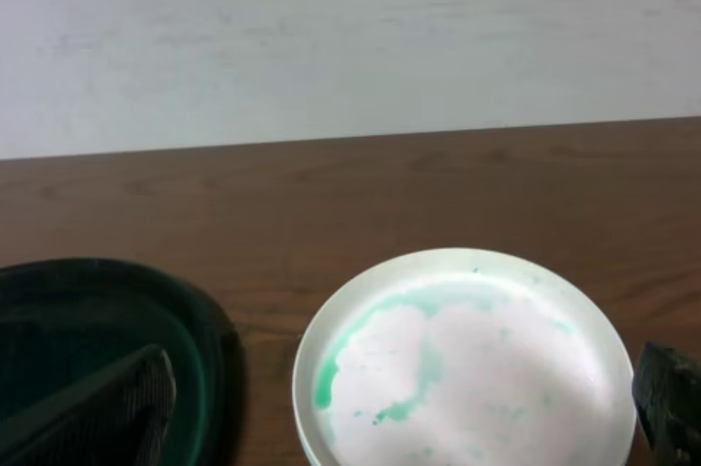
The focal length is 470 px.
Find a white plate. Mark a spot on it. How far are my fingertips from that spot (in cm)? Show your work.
Where the fingertips would meet: at (393, 385), depth ~ 9.5 cm
White plate: at (464, 367), depth ~ 28.4 cm
Forward = object depth - fingertip depth = 28.4 - 9.5 = 18.9 cm
Right of the fingertips ~ 4.3 cm
Down from the fingertips ~ 5.9 cm
Straight-line distance = sqrt(forward**2 + right**2 + down**2) = sqrt(18.9**2 + 4.3**2 + 5.9**2) = 20.3 cm
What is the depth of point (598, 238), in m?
0.403
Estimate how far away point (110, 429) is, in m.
0.076
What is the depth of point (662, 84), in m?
0.577
